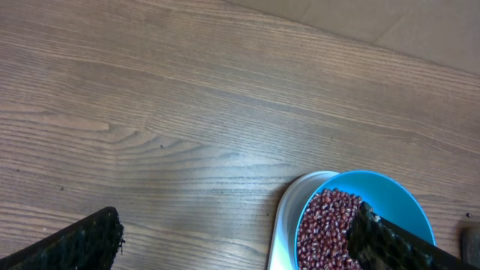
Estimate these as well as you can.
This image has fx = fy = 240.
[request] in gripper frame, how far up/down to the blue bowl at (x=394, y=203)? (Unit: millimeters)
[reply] 135 down
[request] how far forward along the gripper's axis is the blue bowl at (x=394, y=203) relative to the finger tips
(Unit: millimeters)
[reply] 162
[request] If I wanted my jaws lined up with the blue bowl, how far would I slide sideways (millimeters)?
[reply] 190 to the right
